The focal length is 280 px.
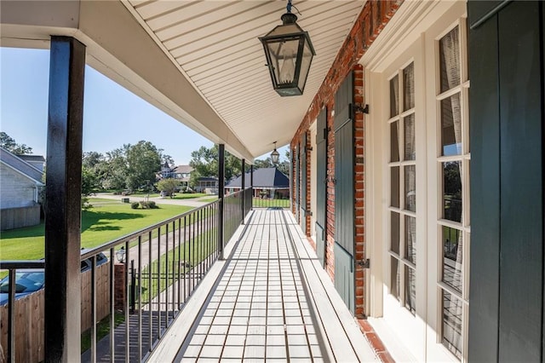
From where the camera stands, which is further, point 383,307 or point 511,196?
point 383,307

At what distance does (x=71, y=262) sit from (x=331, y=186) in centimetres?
284

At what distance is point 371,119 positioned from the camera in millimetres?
2342

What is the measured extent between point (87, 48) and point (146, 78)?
1.45 ft

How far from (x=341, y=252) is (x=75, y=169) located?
89.4 inches

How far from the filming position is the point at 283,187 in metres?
27.2

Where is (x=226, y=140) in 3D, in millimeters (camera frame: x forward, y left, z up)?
(4699, 780, 694)

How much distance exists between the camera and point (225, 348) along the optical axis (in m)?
2.09

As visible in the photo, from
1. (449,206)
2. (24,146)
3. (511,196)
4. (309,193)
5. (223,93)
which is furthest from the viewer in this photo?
(309,193)

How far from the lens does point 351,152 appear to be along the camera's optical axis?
7.88ft

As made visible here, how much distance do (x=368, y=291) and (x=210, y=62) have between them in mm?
2348

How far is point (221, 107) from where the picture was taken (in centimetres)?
375

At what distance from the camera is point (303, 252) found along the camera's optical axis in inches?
188

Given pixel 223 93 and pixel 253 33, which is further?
pixel 223 93

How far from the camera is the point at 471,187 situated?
102 centimetres

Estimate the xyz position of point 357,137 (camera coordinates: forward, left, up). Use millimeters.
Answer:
(2391, -724, 375)

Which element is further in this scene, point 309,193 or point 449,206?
point 309,193

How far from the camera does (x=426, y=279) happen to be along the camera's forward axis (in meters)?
1.63

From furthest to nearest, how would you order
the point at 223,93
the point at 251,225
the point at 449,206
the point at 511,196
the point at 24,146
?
the point at 251,225, the point at 223,93, the point at 449,206, the point at 24,146, the point at 511,196

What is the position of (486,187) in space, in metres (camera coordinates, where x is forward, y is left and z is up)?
(0.93, -0.71, -0.02)

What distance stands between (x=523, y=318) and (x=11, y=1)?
2.00 m

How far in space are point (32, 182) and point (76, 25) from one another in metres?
0.71

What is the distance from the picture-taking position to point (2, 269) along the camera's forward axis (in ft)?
4.02
